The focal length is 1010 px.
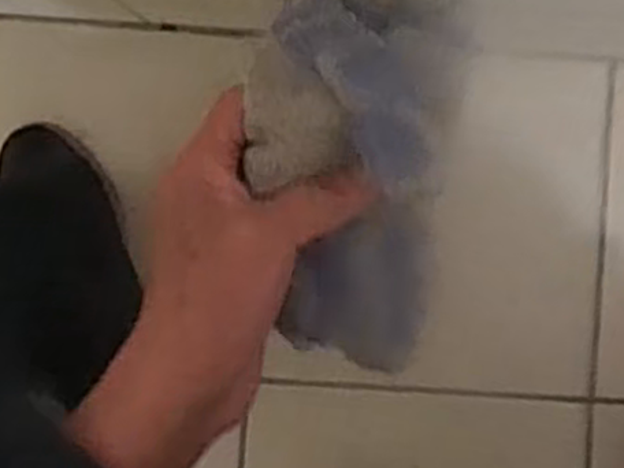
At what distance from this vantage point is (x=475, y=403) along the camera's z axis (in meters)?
0.895

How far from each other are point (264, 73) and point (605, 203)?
53.6 cm

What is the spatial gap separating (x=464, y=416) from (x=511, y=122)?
264 millimetres

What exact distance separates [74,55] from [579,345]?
517mm

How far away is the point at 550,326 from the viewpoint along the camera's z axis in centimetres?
87.8

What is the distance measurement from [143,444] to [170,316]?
0.047 meters

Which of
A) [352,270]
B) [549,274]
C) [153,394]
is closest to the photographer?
[153,394]

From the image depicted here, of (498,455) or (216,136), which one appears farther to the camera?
(498,455)

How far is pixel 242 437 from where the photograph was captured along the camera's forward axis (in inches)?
35.04

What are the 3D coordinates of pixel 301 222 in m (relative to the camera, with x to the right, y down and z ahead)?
(-0.004, -0.005, 0.401)

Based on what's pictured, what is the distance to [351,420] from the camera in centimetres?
89.6

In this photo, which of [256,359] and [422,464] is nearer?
[256,359]

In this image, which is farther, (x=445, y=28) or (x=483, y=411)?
(x=483, y=411)

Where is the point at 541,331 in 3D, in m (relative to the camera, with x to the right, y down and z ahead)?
(0.202, 0.087, 0.879)

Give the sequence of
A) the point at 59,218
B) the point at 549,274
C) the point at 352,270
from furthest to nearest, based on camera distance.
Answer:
the point at 549,274
the point at 59,218
the point at 352,270

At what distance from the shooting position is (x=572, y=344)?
0.876 m

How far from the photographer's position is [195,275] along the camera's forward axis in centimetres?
39.2

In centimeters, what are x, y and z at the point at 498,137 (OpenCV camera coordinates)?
(16.0, -8.3, 85.1)

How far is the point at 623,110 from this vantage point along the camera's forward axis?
2.796 feet

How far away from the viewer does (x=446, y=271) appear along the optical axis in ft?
2.905

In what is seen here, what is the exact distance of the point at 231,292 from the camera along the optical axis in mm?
390

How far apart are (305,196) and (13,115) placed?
0.597m

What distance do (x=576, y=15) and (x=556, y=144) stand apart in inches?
4.38
